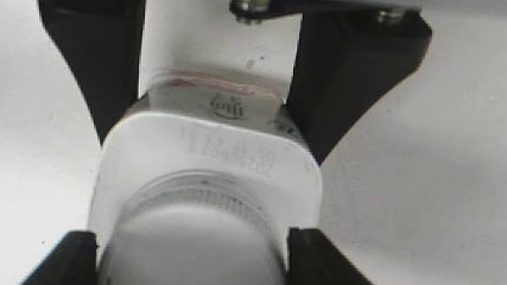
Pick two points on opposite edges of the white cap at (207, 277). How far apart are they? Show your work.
True span ≈ 3.5 cm
Endpoints: (100, 277), (284, 277)
Span in pixels = 284 - 100 = 184 px
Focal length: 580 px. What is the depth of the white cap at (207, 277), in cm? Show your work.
Distance = focal length × true span / span in pixels = 580 × 3.5 / 184 = 11.0 cm
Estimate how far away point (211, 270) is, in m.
0.108
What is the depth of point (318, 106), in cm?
15.6
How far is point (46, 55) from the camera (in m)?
0.230
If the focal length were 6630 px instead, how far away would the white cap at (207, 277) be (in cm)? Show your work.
Distance = focal length × true span / span in pixels = 6630 × 3.5 / 184 = 126.1 cm
